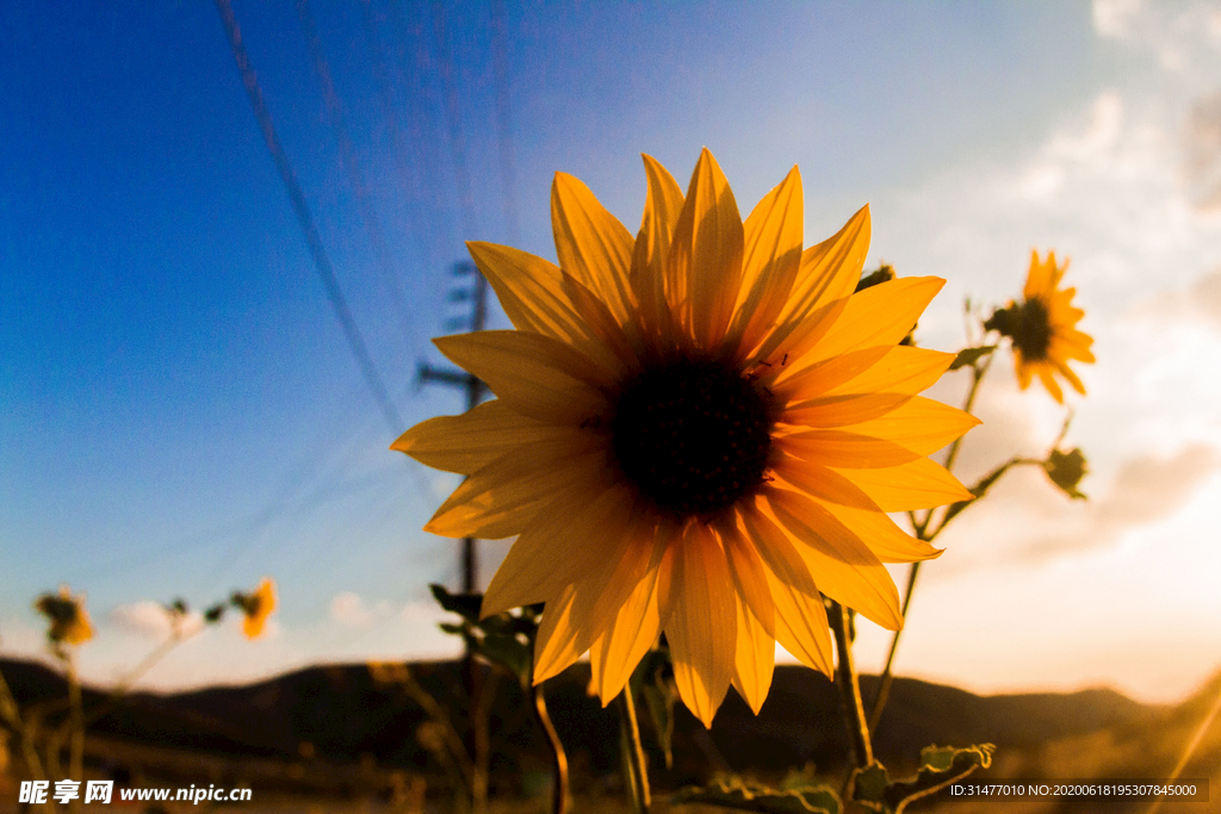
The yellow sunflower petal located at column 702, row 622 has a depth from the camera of 13.2 cm.
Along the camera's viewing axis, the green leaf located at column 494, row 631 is 14.4 cm out.
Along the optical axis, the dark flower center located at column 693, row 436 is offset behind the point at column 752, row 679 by 2.1 cm.
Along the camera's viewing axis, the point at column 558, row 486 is 13.5 cm out.
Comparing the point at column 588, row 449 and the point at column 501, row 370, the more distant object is the point at column 588, row 449.
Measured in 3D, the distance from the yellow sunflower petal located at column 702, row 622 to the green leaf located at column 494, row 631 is 4.0 cm.
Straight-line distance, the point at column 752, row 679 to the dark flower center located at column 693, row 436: 4.6 cm.
